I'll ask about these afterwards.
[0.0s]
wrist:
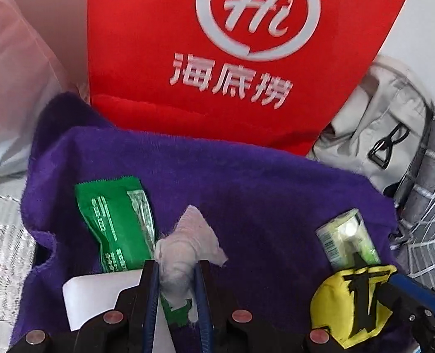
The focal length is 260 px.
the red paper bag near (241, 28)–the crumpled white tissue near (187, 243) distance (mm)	143
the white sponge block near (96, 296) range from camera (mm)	107
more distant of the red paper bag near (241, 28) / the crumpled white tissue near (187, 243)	red paper bag
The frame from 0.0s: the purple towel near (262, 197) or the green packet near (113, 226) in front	green packet
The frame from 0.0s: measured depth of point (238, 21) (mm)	149
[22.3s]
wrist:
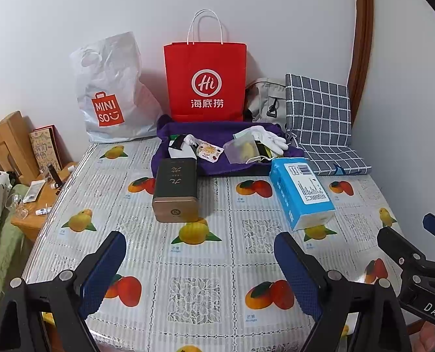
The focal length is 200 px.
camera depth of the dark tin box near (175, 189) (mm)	348
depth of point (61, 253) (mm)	281
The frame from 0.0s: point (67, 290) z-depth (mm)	104
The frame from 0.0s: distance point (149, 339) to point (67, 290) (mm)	68
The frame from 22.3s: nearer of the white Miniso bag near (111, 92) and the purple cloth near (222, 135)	white Miniso bag
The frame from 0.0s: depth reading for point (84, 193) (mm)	172
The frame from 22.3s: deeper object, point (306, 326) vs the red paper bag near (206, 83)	red paper bag near (206, 83)
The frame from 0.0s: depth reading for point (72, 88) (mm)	185
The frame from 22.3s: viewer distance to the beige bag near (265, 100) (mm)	593
